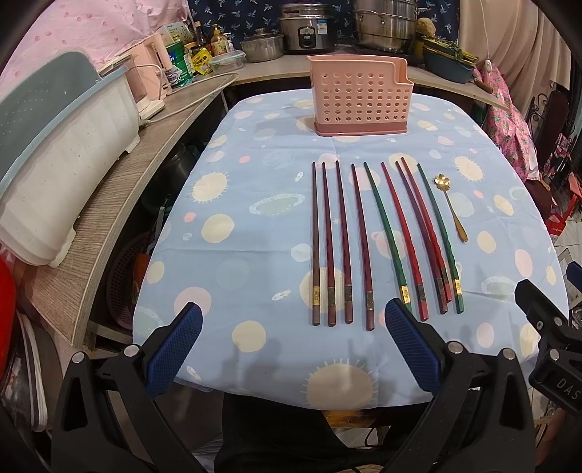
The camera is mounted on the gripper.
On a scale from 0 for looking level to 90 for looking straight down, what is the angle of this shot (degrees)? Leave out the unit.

56

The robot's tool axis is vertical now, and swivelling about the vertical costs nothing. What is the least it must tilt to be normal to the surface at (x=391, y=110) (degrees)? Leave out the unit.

89

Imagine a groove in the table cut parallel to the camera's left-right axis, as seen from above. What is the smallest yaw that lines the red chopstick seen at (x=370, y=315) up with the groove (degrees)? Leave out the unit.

86

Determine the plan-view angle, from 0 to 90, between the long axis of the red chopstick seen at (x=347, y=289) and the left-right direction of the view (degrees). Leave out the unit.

86

